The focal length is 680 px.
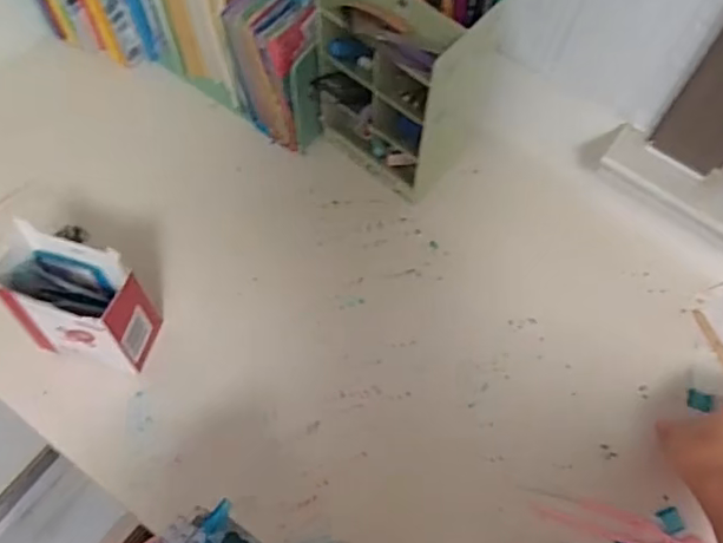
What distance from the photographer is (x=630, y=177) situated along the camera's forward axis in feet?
1.898

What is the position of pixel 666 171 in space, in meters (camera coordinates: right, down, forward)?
(0.261, -0.084, 0.570)

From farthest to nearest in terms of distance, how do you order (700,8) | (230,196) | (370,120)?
(230,196) → (370,120) → (700,8)

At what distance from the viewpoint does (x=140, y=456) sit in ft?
1.887

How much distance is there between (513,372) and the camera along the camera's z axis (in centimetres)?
60.5

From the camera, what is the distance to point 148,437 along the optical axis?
1.912 ft

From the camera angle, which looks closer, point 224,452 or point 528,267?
point 224,452

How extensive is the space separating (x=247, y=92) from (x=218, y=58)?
2.10 inches

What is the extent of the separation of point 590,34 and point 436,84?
13.7 cm

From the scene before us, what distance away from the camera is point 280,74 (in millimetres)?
602

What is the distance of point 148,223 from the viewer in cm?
66.5

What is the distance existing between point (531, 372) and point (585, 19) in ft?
0.982

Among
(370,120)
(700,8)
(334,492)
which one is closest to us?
(700,8)

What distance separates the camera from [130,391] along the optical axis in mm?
595

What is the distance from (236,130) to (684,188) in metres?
0.434

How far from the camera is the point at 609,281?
0.646 m

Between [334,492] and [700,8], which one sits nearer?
[700,8]

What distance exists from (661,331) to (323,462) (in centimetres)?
33.5

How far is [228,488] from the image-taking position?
55.9 cm

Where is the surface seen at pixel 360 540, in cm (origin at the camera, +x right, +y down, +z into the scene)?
(0.0, 22.0, 54.8)

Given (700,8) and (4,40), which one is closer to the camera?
(700,8)

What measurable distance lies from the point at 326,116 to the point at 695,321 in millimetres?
407

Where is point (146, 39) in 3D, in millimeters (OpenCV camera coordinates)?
(-219, -237, 710)
